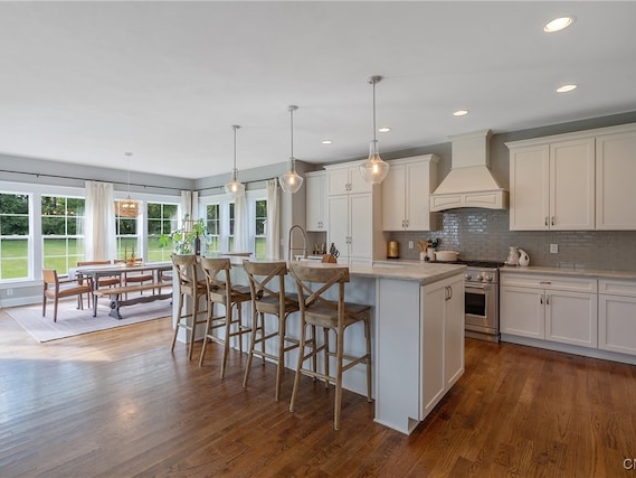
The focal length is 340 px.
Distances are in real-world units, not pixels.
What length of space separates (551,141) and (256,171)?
4.88 m

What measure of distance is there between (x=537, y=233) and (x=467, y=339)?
5.23 ft

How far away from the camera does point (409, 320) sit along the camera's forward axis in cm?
225

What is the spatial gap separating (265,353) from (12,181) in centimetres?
575

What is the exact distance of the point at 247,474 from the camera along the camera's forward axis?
6.05 feet

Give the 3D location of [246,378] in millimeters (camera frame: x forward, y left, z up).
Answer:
(2864, 611, -1187)

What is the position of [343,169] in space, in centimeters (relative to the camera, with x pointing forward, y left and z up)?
(550, -41, 112)

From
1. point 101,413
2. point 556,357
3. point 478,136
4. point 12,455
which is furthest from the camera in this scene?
point 478,136

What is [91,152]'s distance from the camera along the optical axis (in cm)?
548

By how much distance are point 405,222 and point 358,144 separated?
1.36 m

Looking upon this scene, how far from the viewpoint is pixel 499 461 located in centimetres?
198

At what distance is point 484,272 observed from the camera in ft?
13.4

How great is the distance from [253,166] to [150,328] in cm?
356

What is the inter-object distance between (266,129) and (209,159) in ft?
7.33

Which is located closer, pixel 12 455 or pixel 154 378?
pixel 12 455

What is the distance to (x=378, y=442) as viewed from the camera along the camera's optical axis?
2.15 metres

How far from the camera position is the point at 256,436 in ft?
7.19

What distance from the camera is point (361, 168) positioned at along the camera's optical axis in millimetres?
3013

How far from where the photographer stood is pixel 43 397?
8.63ft

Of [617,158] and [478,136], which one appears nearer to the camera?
[617,158]

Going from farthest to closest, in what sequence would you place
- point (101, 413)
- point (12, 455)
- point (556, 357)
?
point (556, 357) → point (101, 413) → point (12, 455)

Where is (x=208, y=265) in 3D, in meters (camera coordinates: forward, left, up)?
(3.18, 1.04, -0.25)

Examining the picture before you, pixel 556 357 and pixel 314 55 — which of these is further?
pixel 556 357
